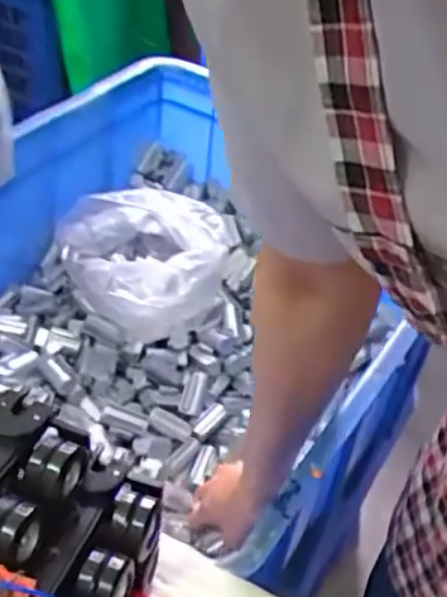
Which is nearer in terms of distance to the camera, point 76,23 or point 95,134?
point 95,134

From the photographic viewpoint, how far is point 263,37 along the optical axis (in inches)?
10.52

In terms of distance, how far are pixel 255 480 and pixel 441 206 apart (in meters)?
0.399

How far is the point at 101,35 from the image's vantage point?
1.768 meters

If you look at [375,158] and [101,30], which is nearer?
[375,158]

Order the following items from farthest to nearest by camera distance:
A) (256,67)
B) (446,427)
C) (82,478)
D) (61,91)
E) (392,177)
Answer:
1. (61,91)
2. (446,427)
3. (82,478)
4. (256,67)
5. (392,177)

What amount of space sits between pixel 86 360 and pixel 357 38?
24.15 inches

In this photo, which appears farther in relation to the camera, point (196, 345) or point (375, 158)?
point (196, 345)

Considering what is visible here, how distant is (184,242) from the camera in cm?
82.2

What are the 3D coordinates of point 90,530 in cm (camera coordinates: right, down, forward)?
(-6.6, 11.5, 36.0)

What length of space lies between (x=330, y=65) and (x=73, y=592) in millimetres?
255

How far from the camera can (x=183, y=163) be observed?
0.996 meters

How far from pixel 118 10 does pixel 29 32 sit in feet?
0.839

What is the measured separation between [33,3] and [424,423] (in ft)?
4.209

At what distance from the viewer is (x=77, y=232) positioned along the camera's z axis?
837mm

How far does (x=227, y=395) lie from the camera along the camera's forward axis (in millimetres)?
835

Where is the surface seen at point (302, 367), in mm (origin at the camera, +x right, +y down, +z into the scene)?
(54, 48, 503)

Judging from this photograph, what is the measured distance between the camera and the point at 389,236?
0.871 feet

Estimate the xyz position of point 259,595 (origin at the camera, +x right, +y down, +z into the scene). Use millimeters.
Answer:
(21, 170, 415)

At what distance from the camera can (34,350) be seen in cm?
78.8

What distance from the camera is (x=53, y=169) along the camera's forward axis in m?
0.902

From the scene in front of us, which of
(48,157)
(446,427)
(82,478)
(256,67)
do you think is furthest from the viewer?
(48,157)

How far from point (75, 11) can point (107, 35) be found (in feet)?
0.300
